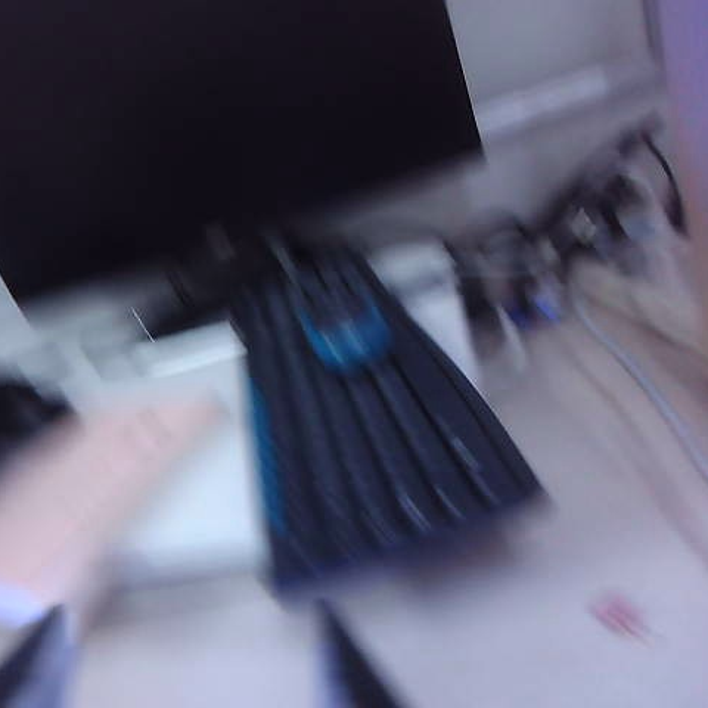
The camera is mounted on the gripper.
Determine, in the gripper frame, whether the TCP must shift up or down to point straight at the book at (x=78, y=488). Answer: down
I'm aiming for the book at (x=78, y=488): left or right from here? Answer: left
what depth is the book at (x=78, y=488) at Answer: 506 mm
